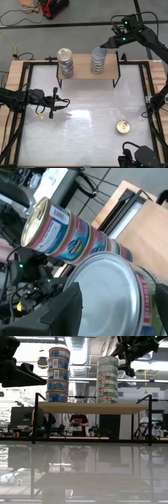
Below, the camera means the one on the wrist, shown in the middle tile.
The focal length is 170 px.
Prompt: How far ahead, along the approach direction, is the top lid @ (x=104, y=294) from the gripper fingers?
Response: 1.0 centimetres

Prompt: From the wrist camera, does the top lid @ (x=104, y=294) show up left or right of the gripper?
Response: left

